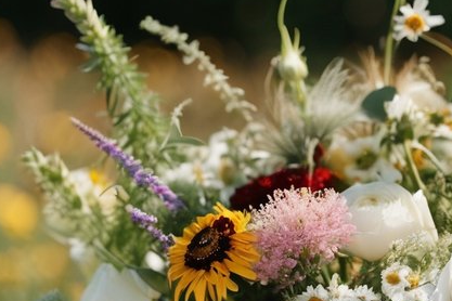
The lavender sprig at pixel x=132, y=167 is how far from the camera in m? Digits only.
1.022

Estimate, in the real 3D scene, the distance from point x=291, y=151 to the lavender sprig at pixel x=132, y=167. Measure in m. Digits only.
0.087

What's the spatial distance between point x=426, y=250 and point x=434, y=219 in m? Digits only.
0.046

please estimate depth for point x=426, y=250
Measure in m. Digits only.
0.988

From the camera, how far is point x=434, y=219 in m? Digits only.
1.031

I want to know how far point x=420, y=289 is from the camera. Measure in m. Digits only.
0.963

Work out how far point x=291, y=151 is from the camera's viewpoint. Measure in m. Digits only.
1.069

